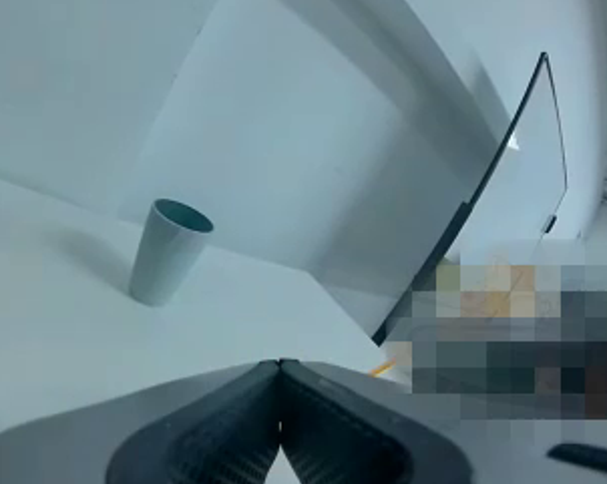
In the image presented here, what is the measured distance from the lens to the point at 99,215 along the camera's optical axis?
44.4cm

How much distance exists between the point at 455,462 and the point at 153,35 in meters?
0.540

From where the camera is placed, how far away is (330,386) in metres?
0.091

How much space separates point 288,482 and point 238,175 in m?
0.663

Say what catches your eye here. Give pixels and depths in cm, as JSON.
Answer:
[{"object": "cup", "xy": [169, 252], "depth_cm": 31.0}]

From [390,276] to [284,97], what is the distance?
0.948m

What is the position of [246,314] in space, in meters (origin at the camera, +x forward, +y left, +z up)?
(0.453, 0.086, -0.112)

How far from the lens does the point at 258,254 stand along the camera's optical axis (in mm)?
910

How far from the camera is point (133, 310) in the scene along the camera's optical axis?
0.316m

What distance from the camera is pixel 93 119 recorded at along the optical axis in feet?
1.245

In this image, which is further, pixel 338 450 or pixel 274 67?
pixel 274 67

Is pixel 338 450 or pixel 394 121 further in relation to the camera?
pixel 394 121

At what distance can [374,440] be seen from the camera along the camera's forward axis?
70mm

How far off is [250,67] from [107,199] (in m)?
0.436

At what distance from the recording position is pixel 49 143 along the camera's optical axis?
1.173ft

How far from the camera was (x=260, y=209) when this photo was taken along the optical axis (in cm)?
83.5

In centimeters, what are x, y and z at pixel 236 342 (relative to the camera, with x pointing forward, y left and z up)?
(38.0, 8.6, -13.2)

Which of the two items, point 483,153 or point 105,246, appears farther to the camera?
point 483,153
